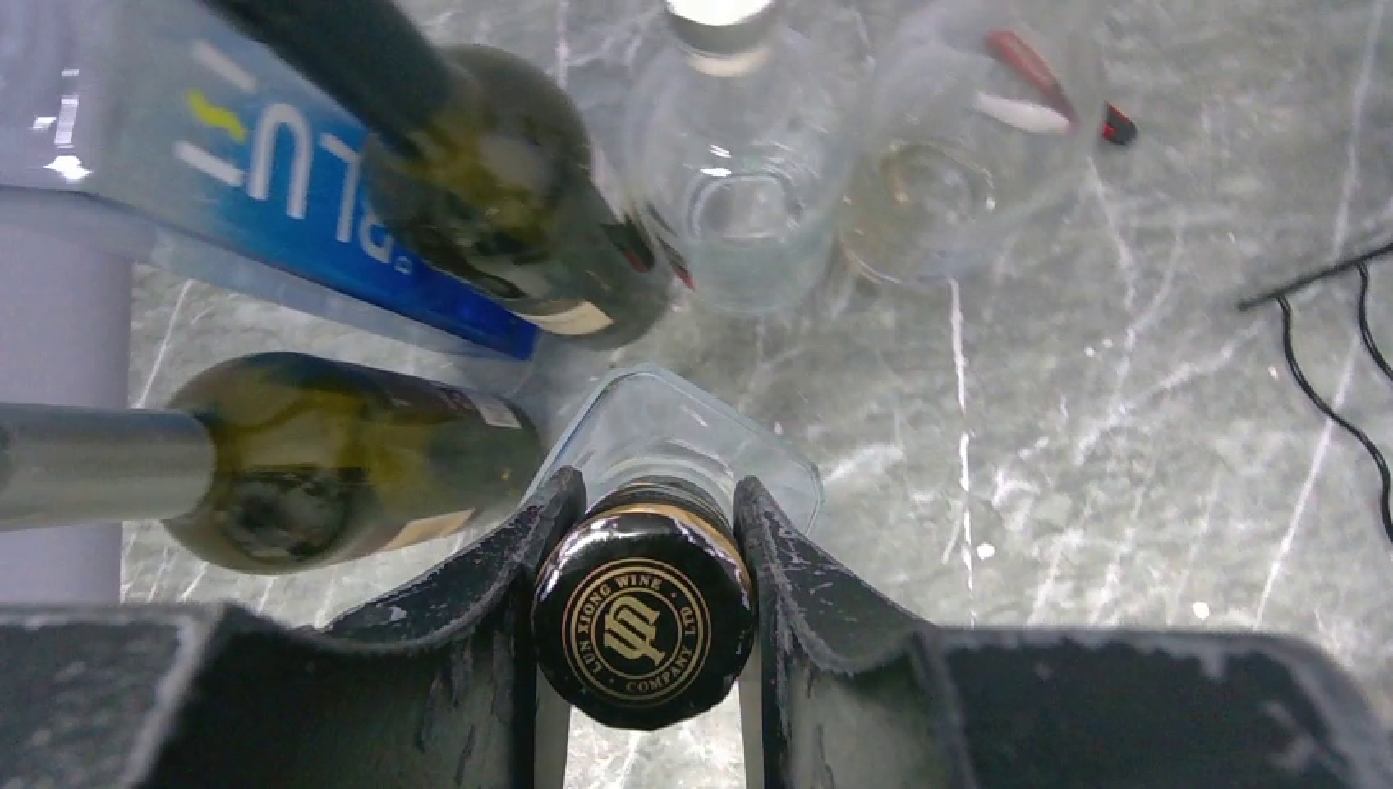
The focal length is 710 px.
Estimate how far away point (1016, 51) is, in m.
0.394
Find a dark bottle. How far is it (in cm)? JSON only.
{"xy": [480, 160], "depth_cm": 20.3}
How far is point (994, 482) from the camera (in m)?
0.381
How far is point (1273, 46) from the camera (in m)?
0.383
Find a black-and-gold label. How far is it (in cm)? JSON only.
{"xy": [654, 648], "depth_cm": 4.1}
